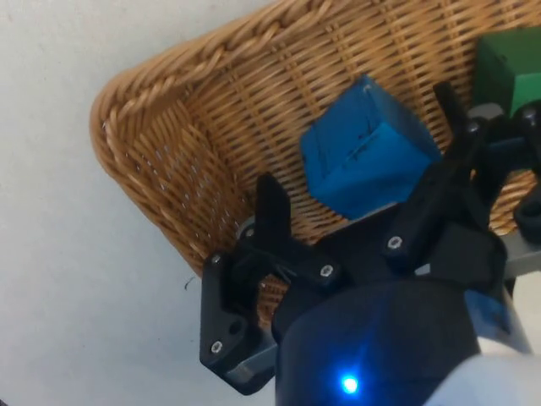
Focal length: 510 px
Query: What's the 3D distance the blue block near 368,156 to the spot at pixel 446,32? Answer in mm. Reply in plain English.
Result: 77 millimetres or so.
Query: Does the spot at pixel 303,162 appear deeper in the image than the blue block near 368,156? True or false?
Result: true
Query: I want to know how far the spot at pixel 328,174 is from the camera. Answer in mm. Reply in plain English.
Result: Somewhere near 241 millimetres.
Query: Quick one: depth of the spot at pixel 269,57? Answer in mm. Reply in plain English.
Result: I'd say 255 millimetres.
Query: What distance separates the spot at pixel 119,337 from the camera? Answer in mm. Reply in plain English.
Result: Roughly 421 millimetres.
Query: How far back from the lens is the spot at pixel 140,204? Answer in mm. Reply in plain English.
Result: Approximately 250 millimetres.
